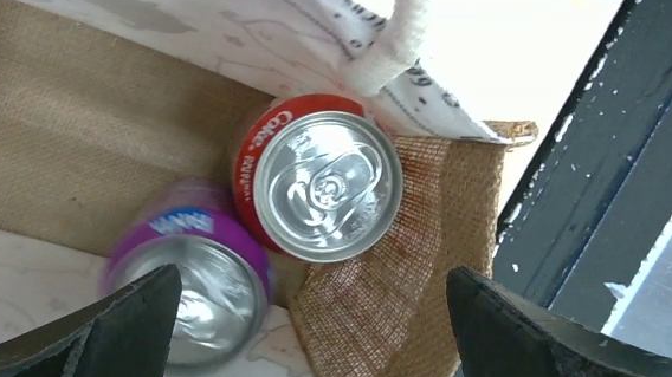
The gripper must shift which way to line up with the purple can, left or right?
Left.

Determine whether the canvas bag at x=62, y=122 is positioned to the right of the gripper in the frame. True or false?
False.

Tell me the distance from the viewpoint to the purple can. Roughly is fine.
16 centimetres.

How much more forward travel do the fingers need to be level with the canvas bag at x=62, y=122? Roughly is fine.
11 centimetres.

